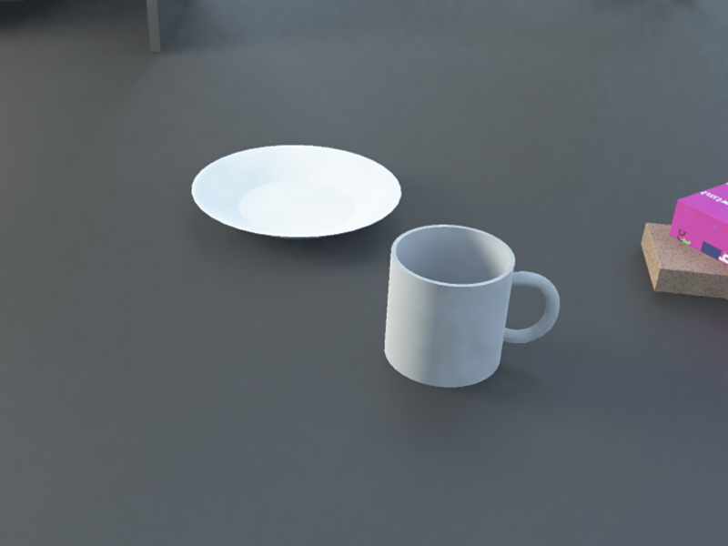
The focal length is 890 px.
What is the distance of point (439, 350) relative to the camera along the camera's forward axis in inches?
24.52

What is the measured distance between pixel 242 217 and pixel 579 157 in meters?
0.401

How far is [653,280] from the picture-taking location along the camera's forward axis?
0.769 meters

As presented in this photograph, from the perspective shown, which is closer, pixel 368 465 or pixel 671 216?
pixel 368 465

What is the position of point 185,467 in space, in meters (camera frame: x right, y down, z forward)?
(-0.112, 0.121, 0.558)

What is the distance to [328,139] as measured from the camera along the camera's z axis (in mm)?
1017

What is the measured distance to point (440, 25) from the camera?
144.4cm

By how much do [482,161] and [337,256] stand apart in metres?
0.269

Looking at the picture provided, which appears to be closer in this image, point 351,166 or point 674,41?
point 351,166

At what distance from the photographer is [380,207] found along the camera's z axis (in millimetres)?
841

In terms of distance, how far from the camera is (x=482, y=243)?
66.4 centimetres

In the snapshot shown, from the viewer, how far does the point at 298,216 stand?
0.845 meters

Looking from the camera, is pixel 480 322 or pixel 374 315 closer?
pixel 480 322

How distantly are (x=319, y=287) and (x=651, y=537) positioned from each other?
13.16 inches

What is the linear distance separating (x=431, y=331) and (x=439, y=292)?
0.033 m

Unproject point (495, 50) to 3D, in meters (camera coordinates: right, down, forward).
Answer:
(0.197, -0.333, 1.338)

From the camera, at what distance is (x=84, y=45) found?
127.3 centimetres

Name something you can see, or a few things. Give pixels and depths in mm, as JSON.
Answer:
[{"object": "plate", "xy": [296, 191], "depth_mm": 889}, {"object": "mug", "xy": [455, 316], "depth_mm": 607}]
